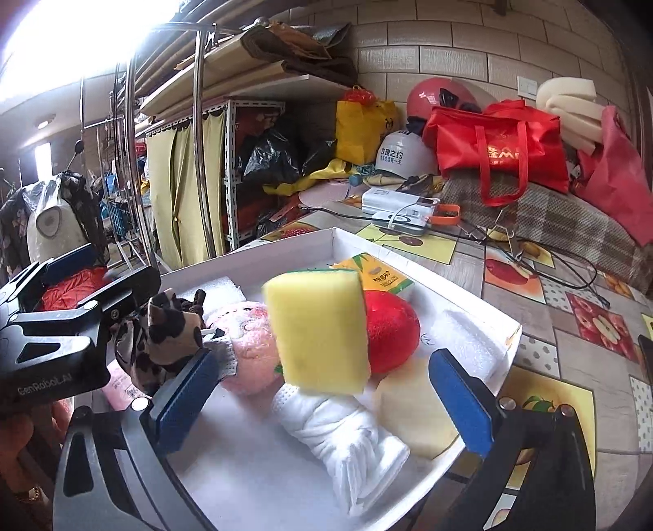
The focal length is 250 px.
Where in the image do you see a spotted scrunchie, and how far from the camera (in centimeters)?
(163,331), 10.3 centimeters

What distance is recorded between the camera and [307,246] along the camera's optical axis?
1.006ft

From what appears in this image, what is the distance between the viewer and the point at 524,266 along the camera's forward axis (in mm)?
328

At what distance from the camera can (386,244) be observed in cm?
38.2

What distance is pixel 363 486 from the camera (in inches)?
3.23

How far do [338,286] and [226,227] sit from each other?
1063 millimetres

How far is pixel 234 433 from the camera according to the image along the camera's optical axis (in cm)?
13.0

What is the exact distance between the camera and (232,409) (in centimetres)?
14.5

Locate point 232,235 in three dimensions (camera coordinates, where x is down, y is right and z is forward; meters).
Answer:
(-0.181, -0.399, 1.042)

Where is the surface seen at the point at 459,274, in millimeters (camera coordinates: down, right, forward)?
(-4, 184, 306)

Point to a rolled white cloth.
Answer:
(347,433)

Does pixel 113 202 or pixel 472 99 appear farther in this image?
pixel 113 202

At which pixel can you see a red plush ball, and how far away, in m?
(391, 331), 0.148 m

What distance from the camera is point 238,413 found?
0.468 feet

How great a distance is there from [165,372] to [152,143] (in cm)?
190.1

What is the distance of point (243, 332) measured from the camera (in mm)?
151

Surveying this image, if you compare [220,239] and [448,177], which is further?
[220,239]

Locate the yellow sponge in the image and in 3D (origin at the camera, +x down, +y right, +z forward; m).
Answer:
(320, 331), at (0.024, -0.001, 0.111)

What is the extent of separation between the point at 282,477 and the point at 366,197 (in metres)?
0.481

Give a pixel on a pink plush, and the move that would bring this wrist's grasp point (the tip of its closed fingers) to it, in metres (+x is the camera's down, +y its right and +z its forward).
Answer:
(249, 347), offset (0.006, -0.046, 0.014)

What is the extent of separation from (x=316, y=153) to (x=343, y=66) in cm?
45.0

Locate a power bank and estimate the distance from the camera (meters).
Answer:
[400,206], 0.452 meters

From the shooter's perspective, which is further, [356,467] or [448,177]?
[448,177]
